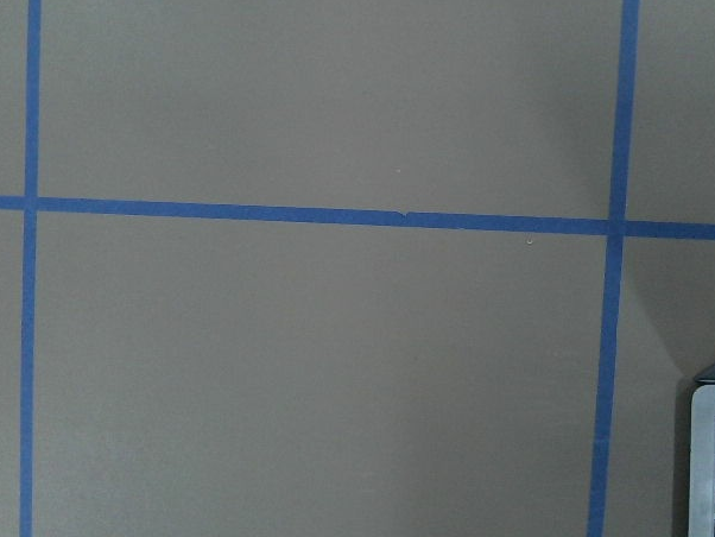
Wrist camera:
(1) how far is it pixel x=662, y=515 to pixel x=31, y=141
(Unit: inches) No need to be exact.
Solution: Close to 20 inches.
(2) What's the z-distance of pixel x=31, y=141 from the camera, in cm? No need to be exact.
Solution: Pixel x=31, y=141 sits about 39 centimeters away.
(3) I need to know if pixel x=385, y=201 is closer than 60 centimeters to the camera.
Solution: Yep.
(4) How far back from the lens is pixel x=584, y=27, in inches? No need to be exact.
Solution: I'd say 14 inches.
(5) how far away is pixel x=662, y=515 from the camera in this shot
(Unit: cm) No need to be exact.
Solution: About 36 centimeters from the camera.
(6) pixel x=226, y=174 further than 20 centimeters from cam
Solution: Yep.
